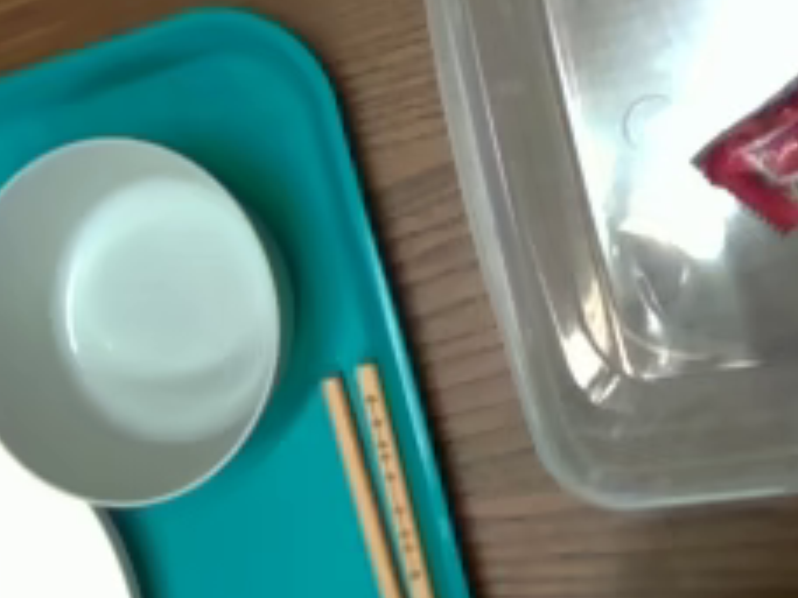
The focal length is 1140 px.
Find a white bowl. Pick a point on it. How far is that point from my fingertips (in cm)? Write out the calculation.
Where the fingertips would meet: at (323, 587), depth ≈ 9.5 cm
White bowl: at (113, 295), depth ≈ 41.8 cm
Ahead = object depth - fingertip depth = 41.8 - 9.5 = 32.3 cm
Right of the fingertips ≈ -7.8 cm
Down from the fingertips ≈ 1.1 cm
Straight-line distance = sqrt(ahead^2 + right^2 + down^2) = sqrt(32.3^2 + (-7.8)^2 + 1.1^2) = 33.2 cm
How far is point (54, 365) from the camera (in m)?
0.413
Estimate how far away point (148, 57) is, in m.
0.414
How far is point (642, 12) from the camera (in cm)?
36.2
